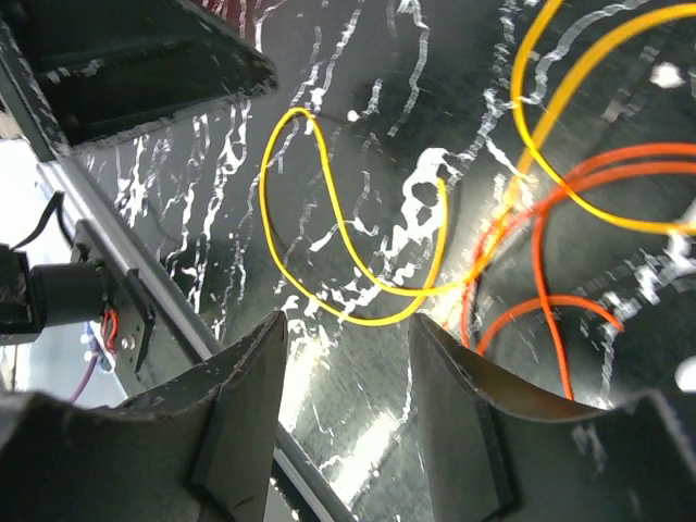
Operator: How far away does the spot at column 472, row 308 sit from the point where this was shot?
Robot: About 0.189 metres from the camera.
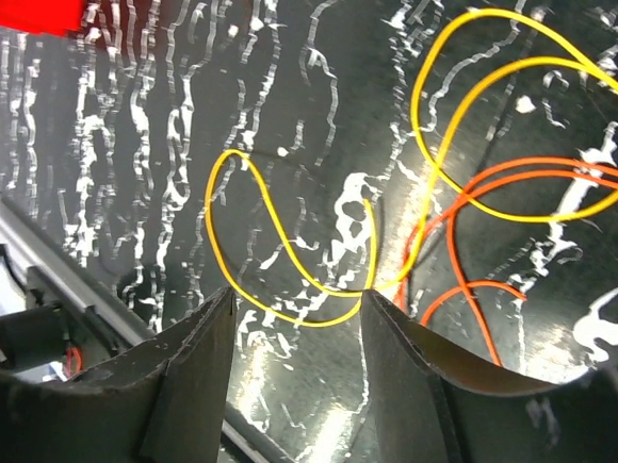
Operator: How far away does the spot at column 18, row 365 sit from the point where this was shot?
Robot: About 0.405 metres from the camera.
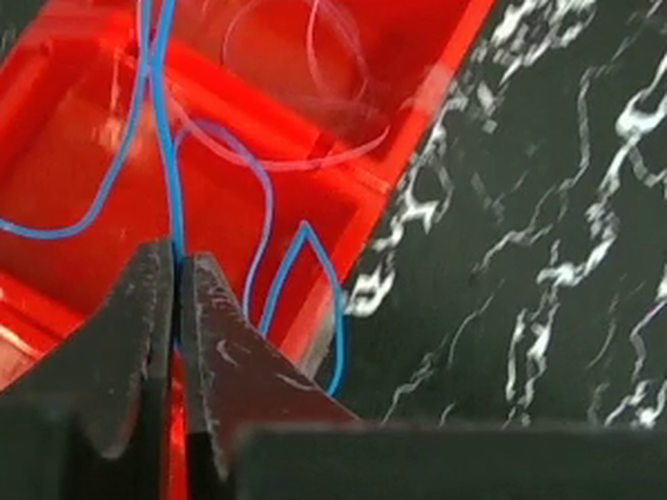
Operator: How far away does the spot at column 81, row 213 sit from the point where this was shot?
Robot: About 0.408 metres from the camera.
